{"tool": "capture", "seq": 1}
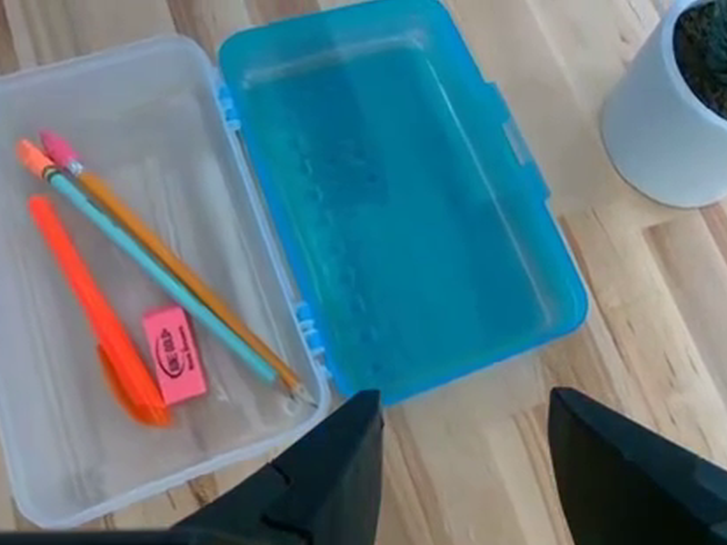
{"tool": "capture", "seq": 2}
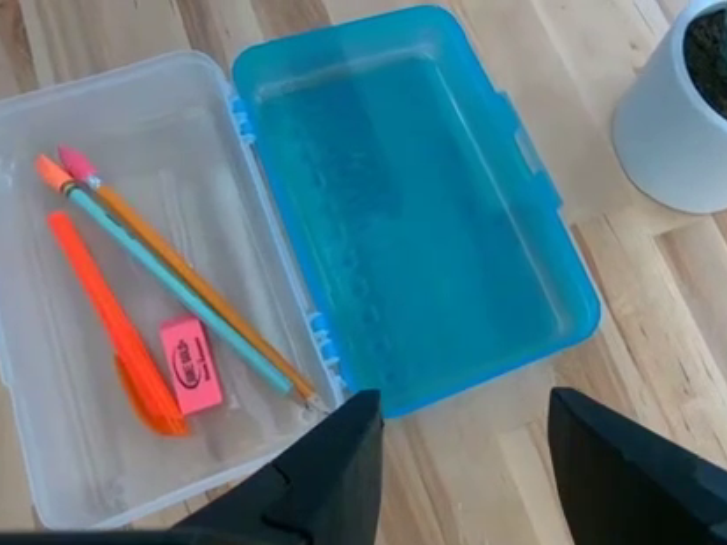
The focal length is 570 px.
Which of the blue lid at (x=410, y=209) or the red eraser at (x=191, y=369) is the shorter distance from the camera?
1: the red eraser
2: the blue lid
1

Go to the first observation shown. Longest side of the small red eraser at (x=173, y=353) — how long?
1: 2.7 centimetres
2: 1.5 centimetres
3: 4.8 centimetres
3

